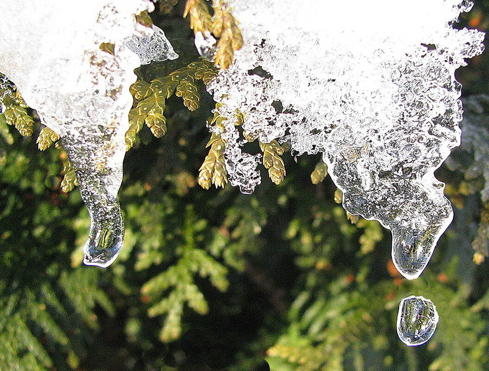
The conifer sprig located at (x=162, y=92) is how far from the camera? (Unit: centimetres)
=> 10 cm
